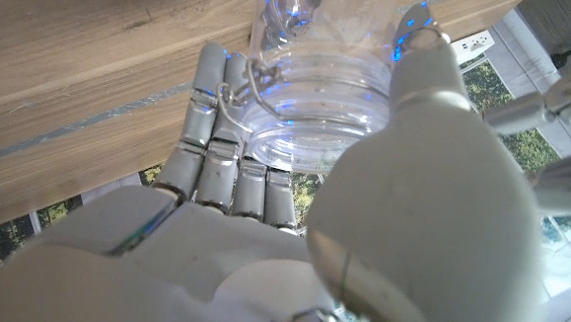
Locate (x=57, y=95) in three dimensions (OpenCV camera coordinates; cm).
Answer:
(-29.2, -7.7, 28.3)

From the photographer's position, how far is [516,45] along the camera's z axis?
683mm

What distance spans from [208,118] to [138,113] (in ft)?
1.119

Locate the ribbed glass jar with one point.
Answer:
(311, 109)

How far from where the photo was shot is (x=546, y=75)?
0.662 metres

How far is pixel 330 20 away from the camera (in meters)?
0.090

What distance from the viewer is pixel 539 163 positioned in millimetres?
616

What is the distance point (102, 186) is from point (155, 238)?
67.1cm

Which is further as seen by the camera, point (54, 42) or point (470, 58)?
point (470, 58)

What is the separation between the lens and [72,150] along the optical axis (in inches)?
15.50

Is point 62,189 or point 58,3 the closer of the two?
point 58,3

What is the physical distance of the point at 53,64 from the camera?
0.812 ft

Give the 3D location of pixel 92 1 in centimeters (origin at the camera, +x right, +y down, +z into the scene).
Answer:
(-18.2, -13.9, 21.0)

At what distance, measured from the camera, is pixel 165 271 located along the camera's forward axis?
5.3cm

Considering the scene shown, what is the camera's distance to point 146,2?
0.230 m

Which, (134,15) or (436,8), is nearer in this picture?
(134,15)

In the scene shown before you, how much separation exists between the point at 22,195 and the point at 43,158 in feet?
0.544

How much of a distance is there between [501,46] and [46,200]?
1.303 m
